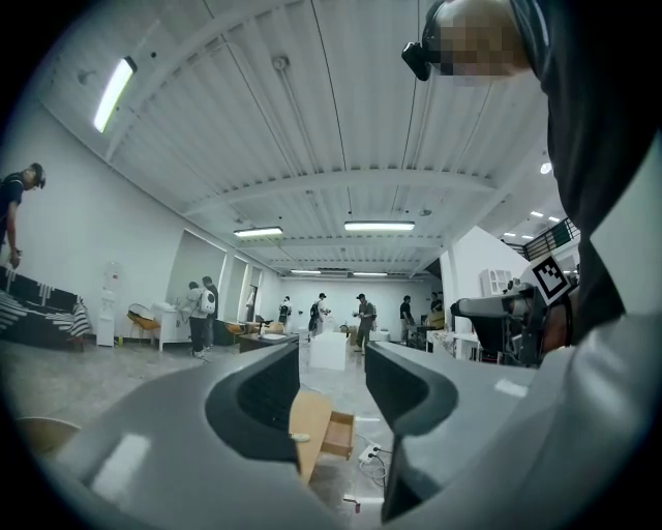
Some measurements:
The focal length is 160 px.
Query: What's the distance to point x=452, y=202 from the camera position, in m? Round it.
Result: About 2.09 m
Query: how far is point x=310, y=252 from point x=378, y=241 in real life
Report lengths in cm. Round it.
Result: About 200 cm
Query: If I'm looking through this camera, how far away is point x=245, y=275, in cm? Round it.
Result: About 489 cm
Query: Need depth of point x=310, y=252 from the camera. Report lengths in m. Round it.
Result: About 4.57 m
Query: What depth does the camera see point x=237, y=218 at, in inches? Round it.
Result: About 98 in
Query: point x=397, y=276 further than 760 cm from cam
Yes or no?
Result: No
